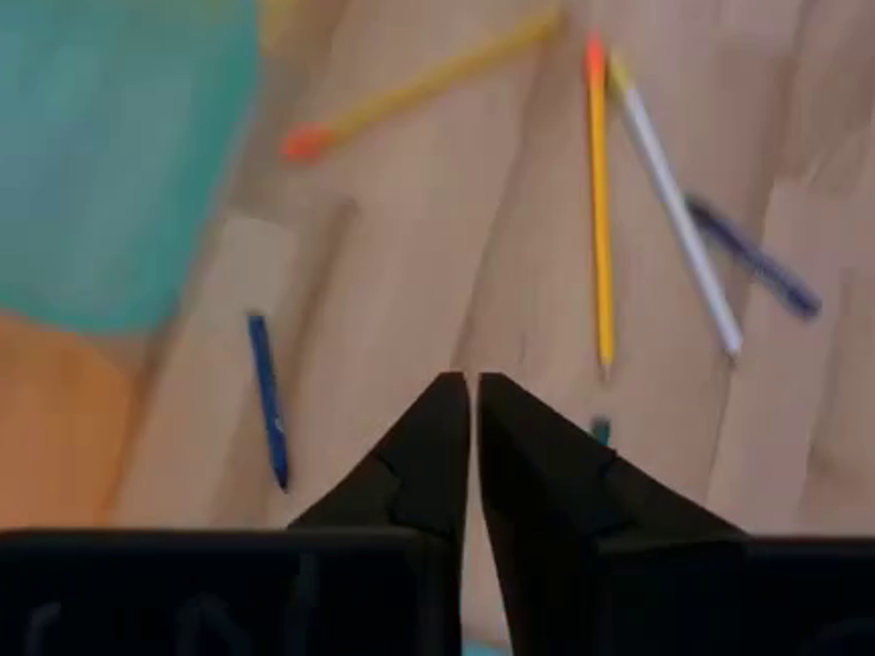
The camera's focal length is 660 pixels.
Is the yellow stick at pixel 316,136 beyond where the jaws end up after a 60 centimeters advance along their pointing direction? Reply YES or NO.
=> NO.
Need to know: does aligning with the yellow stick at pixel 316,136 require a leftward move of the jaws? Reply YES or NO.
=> YES.
